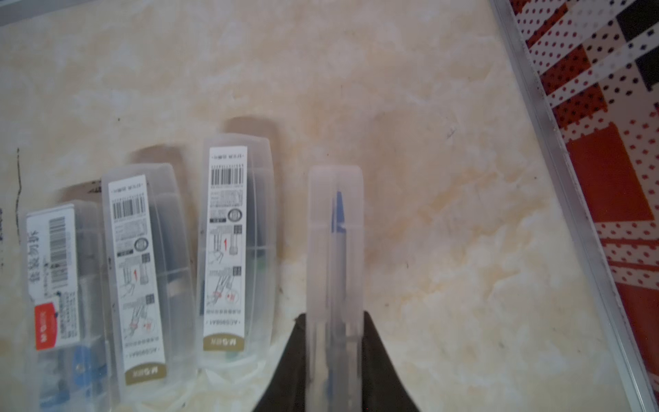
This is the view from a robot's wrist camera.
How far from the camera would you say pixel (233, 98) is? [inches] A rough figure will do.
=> Roughly 7 in from the viewpoint.
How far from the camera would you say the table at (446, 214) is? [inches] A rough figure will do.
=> Roughly 6 in from the viewpoint.
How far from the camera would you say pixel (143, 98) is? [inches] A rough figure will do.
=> Roughly 7 in from the viewpoint.
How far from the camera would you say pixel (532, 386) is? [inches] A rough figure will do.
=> Roughly 5 in from the viewpoint.
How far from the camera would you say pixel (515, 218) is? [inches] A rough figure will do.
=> Roughly 6 in from the viewpoint.
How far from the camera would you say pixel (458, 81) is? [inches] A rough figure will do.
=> Roughly 7 in from the viewpoint.
